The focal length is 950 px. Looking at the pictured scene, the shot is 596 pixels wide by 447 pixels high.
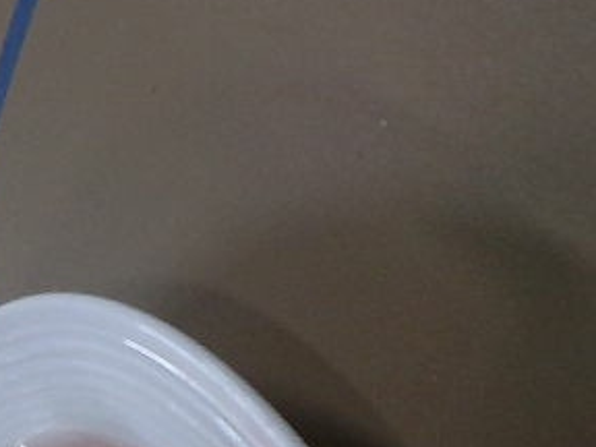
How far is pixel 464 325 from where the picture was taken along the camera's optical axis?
172mm

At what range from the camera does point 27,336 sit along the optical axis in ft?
0.69

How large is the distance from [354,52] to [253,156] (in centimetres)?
3.6

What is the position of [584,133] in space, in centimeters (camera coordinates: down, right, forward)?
(-1.5, 4.6, 15.3)

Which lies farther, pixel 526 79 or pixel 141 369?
pixel 141 369

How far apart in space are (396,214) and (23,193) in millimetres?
139

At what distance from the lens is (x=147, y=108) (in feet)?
0.77

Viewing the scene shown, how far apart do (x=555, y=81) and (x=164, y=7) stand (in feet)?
0.36

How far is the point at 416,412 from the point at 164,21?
4.37 inches

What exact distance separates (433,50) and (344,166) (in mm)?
31

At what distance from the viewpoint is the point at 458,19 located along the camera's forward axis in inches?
6.64

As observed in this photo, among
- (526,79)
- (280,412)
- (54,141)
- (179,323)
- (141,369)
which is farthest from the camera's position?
(54,141)

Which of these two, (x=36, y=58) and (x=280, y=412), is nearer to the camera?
(x=280, y=412)

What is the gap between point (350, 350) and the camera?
0.629ft

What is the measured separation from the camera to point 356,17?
0.18m

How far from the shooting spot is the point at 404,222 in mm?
180

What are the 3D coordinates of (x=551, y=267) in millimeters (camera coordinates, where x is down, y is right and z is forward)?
(7, 42, 159)

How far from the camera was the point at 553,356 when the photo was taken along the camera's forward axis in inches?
6.30

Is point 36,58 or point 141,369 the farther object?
point 36,58

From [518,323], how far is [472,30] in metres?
0.05

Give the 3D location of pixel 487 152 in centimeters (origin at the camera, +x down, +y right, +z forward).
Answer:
(-1.2, 3.3, 16.6)

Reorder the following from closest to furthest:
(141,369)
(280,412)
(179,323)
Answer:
(141,369), (280,412), (179,323)

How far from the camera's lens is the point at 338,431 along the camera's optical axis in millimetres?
195
